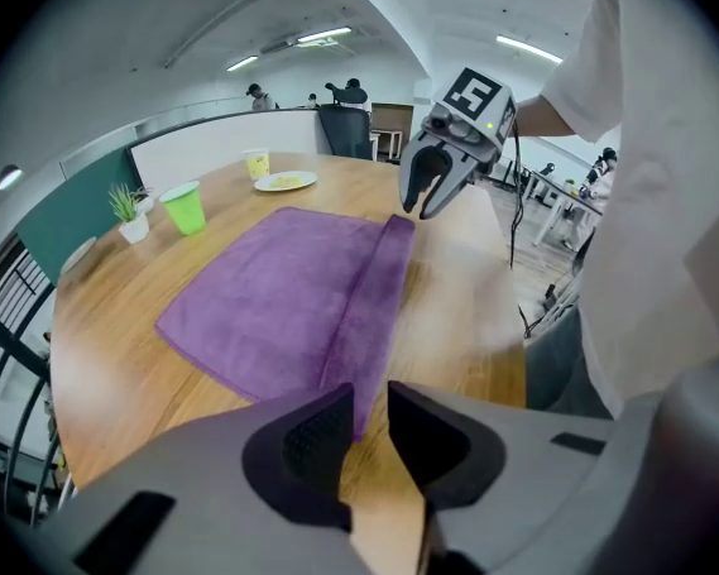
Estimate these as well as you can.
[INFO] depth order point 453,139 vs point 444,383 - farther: Point 453,139
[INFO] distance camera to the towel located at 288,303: 7.3 inches
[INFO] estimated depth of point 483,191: 20.4 inches
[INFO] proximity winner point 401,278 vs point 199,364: Point 199,364
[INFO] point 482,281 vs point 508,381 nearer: Point 508,381
